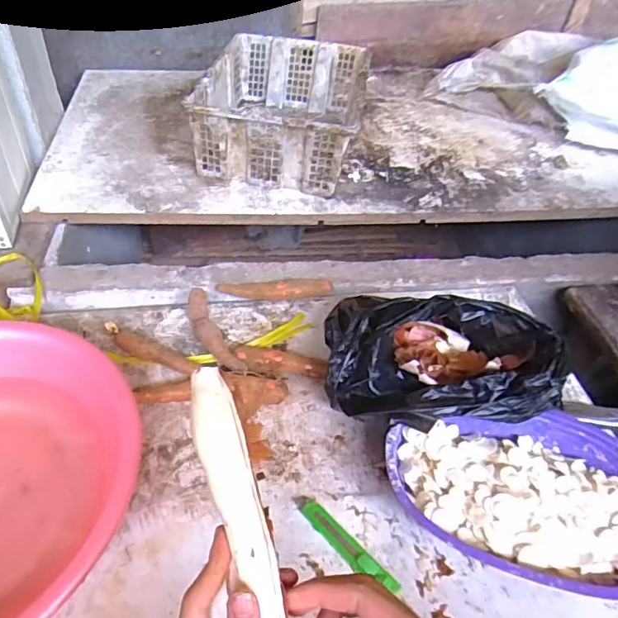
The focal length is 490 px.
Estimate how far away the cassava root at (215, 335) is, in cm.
78.0
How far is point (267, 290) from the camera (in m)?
0.85
